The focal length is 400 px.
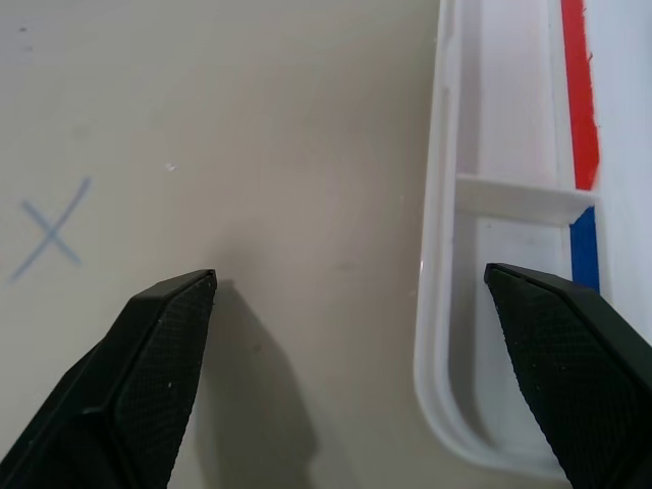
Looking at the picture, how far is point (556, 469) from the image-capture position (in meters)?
0.083

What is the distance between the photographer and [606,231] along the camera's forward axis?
0.103 m

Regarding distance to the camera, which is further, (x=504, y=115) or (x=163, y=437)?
(x=504, y=115)

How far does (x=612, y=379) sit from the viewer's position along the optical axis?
2.42 inches

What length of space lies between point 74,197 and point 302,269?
72 mm

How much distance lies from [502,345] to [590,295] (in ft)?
0.108

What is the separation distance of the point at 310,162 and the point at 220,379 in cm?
6.5

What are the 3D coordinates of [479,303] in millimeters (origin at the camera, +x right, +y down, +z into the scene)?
(40, 14, 100)

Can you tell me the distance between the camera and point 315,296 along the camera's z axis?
0.106 meters

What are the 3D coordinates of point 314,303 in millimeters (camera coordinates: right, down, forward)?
(-2, 15, 105)

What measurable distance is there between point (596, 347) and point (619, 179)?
63mm

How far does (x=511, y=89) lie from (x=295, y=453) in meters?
0.123

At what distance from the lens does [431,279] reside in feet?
0.315

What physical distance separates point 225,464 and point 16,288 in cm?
7.5

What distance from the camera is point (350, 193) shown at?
0.116 metres

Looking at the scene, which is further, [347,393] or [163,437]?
[347,393]

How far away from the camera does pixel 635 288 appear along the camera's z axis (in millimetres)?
95

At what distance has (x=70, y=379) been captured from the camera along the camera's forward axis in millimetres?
61

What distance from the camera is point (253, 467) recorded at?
0.091 m

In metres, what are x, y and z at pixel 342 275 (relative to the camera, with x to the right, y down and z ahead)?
(0.006, 0.008, 0.108)
